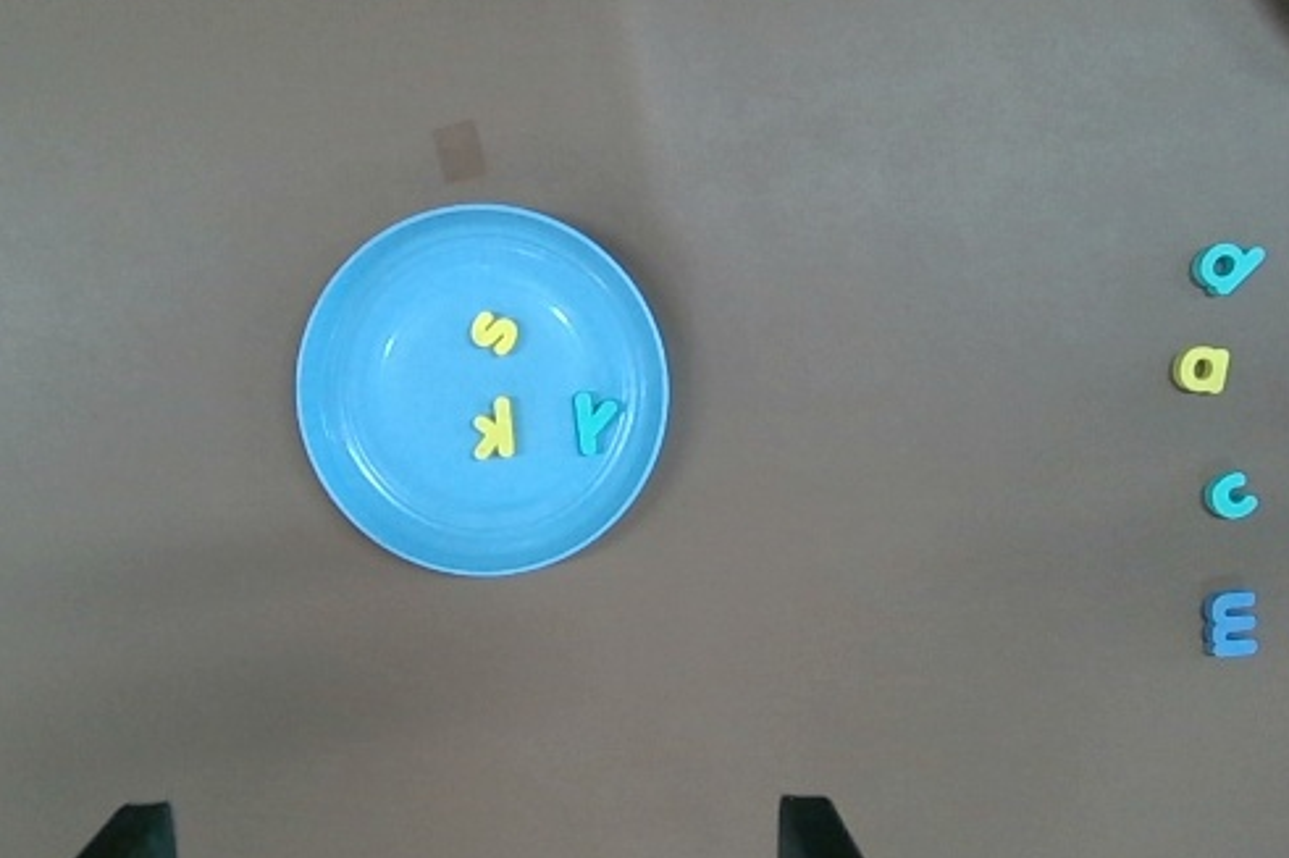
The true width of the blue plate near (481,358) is 197 mm.
